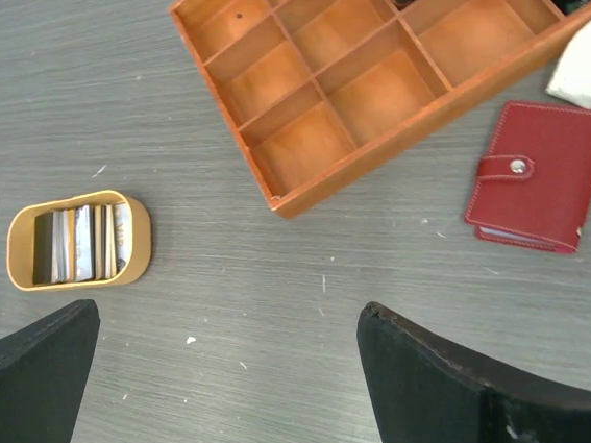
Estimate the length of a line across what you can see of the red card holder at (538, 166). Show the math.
Actual span ≈ 10.9 cm
Edge pixels: (519, 245), (553, 105)
Span in the image = √((553 − 519)² + (245 − 105)²) = 144 px
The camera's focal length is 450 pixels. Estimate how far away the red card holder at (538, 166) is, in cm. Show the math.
Distance from the camera = focal length × actual span / span in the image = 450 × 10.9 / 144 = 34.1 cm
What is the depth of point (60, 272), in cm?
53.0
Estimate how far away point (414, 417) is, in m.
0.104
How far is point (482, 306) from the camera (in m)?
0.365
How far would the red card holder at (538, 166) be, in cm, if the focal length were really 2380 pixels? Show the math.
Distance from the camera = focal length × actual span / span in the image = 2380 × 10.9 / 144 = 180.2 cm
